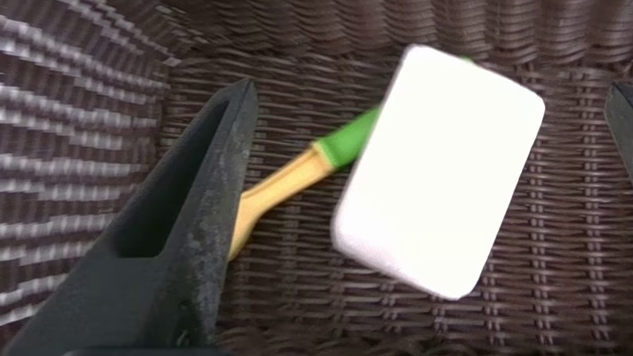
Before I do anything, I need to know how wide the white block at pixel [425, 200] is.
About 5.9 cm.
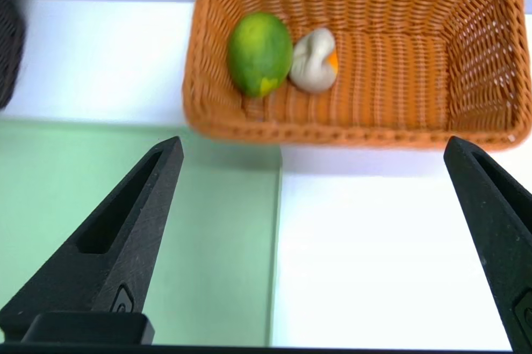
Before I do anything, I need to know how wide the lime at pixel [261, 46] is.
About 6.4 cm.
